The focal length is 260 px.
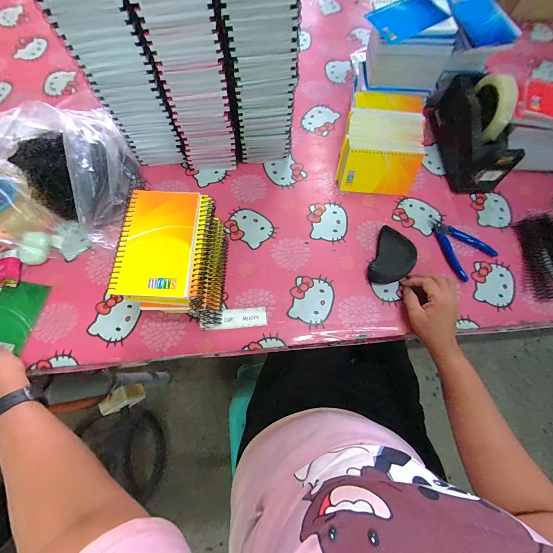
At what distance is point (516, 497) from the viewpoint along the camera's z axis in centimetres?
30.7

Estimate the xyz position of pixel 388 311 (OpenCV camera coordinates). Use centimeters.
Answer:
(18.7, 5.8, 43.3)

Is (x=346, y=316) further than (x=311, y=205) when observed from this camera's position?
No

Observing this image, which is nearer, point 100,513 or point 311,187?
point 100,513

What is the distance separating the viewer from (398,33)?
0.438 metres

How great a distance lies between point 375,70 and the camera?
1.590 feet

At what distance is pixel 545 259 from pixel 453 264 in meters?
0.164

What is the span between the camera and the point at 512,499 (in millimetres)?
308

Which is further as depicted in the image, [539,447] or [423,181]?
[539,447]

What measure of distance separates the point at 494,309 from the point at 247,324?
415 millimetres

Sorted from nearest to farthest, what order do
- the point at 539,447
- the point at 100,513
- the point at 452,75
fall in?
the point at 100,513 → the point at 452,75 → the point at 539,447

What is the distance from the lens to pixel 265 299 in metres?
0.436

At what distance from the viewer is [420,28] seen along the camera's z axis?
17.28 inches

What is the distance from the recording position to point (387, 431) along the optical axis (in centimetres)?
38.9

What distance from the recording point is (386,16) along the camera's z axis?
441 mm

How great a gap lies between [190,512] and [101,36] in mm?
1390

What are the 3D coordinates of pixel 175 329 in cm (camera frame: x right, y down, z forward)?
(-16.2, 8.5, 41.8)

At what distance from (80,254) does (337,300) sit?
0.452 meters

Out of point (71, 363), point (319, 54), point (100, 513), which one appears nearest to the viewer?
point (100, 513)

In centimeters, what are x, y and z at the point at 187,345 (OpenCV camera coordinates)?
(-14.0, 10.9, 41.2)

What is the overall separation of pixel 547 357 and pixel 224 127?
1680 millimetres

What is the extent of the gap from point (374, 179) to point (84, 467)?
1.907ft

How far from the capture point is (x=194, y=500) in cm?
102.4
